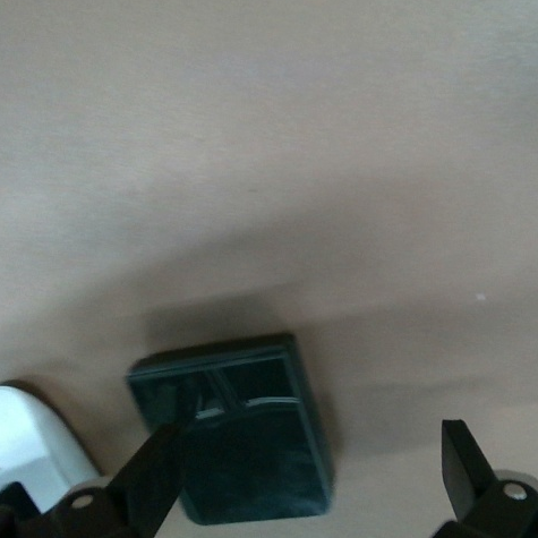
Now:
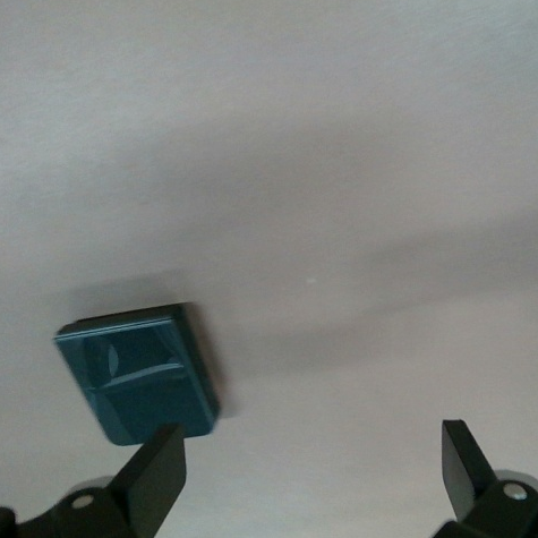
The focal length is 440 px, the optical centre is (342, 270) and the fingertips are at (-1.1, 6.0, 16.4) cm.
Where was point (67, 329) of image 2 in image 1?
[141, 364]
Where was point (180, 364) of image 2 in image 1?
[291, 398]
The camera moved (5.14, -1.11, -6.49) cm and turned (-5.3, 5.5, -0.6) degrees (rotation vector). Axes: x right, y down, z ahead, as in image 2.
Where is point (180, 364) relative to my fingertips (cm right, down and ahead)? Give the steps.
In image 1: (291, 398)
Lens distortion: small
Corrected for the turn = (291, 398) rotated by (5.3, -5.5, 0.6) degrees = (248, 356)
Parallax in x = 248 - 180 = 68 px
Pixels from centre = 248 - 342 = -94 px
Depth = (focal length × move right - pixels from centre × move ahead) / parallax = (440 × 5.14 - (-94) × (-6.49)) / 68 = (2261.6 - 610.06) / 68 = 1651.54 / 68 = 24.3 cm
Right of the camera = (x - centre x) × depth / focal length = (180 - 342) × 24.3 / 440 = -8.9 cm
Down from the camera = (y - centre y) × depth / focal length = (364 - 270) × 24.3 / 440 = 5.2 cm
Offset = (right, down, depth) - fingertips = (-8.9, 5.2, 24.3) - (-1.1, 6.0, 16.4) = (-7.8, -0.8, 7.9) cm
Would closing now pinch that exact spot? no
